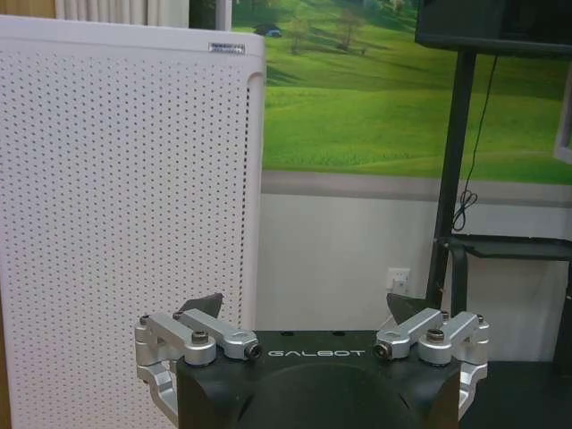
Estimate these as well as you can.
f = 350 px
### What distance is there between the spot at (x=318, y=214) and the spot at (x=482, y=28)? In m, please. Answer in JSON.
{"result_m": 0.74}

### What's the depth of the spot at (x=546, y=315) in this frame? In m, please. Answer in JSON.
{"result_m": 1.37}

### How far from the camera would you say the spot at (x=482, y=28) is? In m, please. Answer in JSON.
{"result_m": 0.95}

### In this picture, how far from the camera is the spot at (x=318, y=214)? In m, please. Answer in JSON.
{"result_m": 1.29}

